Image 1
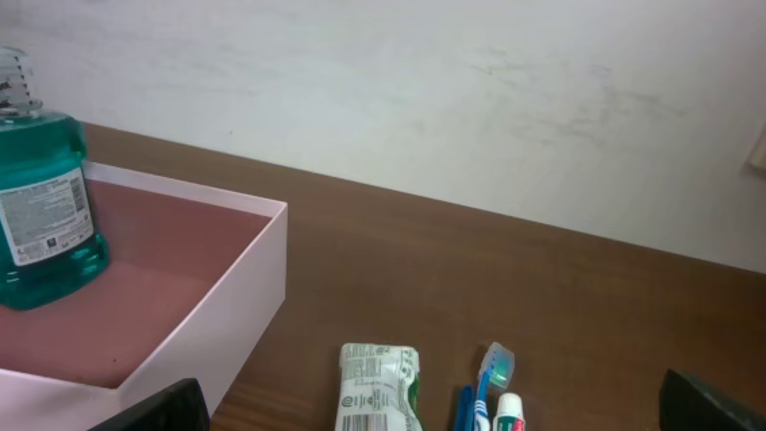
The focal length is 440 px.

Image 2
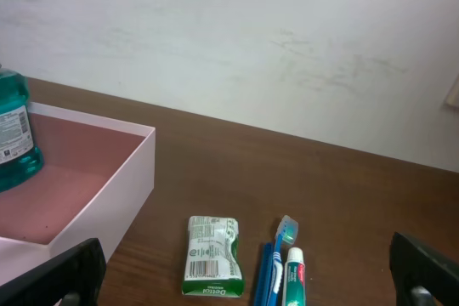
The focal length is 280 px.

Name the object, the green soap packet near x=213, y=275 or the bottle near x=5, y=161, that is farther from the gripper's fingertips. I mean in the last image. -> bottle
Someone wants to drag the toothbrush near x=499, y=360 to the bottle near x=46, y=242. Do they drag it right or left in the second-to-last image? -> left
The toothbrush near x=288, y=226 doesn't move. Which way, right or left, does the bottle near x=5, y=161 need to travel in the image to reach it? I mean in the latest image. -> right
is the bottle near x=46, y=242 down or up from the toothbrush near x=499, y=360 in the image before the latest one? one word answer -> up
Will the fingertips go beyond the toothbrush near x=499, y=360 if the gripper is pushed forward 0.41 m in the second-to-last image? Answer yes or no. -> Yes
